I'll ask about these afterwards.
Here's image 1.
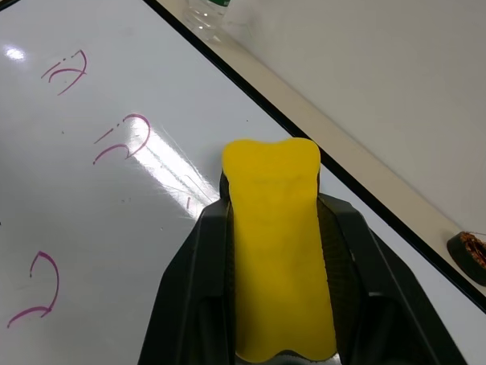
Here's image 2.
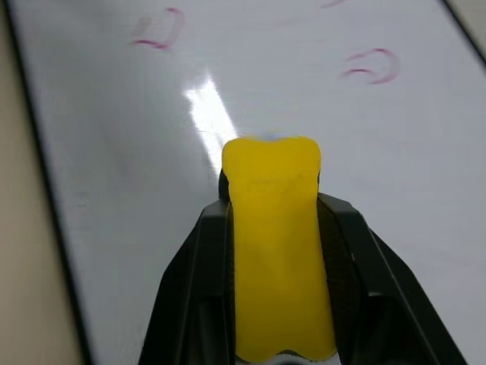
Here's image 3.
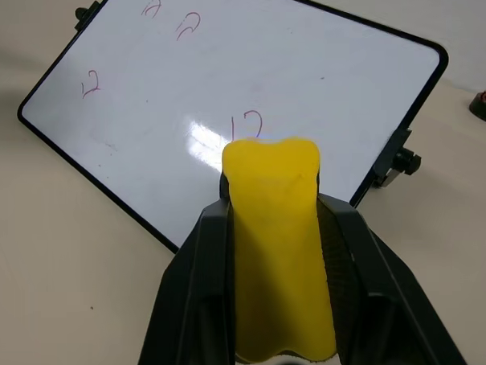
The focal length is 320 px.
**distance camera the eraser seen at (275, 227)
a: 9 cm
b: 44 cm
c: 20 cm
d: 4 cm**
a

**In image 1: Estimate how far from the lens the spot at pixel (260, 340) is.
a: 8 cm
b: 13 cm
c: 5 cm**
a

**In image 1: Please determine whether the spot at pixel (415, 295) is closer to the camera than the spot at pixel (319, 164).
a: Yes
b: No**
a

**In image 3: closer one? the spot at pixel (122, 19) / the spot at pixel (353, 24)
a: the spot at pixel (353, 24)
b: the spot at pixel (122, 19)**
a

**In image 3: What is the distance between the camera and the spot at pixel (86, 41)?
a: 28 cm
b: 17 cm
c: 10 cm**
a

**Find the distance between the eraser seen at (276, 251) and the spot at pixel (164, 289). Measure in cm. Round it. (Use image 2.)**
3 cm

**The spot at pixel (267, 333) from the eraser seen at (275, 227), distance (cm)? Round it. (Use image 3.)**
3 cm

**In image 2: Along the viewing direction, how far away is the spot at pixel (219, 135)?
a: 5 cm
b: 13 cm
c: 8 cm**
b

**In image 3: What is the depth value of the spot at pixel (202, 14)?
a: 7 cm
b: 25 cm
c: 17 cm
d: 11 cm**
b

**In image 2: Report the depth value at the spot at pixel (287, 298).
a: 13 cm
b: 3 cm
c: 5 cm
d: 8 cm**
d

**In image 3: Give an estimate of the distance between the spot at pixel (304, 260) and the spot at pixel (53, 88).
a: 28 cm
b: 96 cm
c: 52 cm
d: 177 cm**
a

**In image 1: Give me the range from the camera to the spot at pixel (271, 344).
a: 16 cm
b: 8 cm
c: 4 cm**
b

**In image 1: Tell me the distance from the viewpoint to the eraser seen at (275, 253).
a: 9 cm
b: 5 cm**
a

